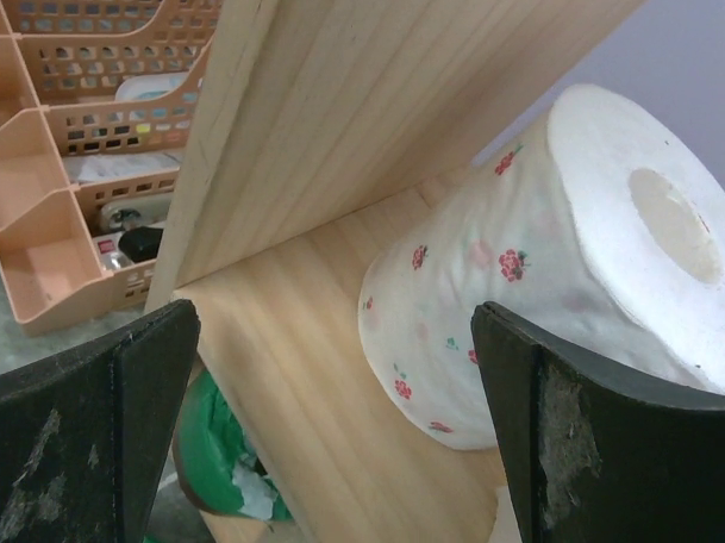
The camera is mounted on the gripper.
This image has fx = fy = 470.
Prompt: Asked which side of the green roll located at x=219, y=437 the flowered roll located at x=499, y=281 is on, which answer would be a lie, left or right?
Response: Left.

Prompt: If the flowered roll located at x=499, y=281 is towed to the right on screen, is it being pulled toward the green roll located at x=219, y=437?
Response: No.

